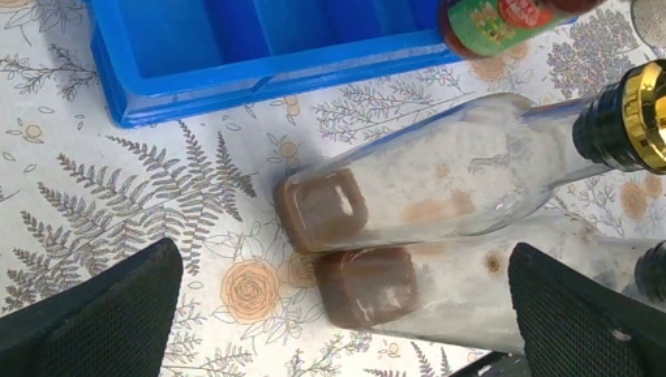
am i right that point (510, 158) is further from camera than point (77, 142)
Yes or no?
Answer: No
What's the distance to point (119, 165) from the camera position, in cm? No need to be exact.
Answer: 34
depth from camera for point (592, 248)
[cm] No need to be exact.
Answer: 22
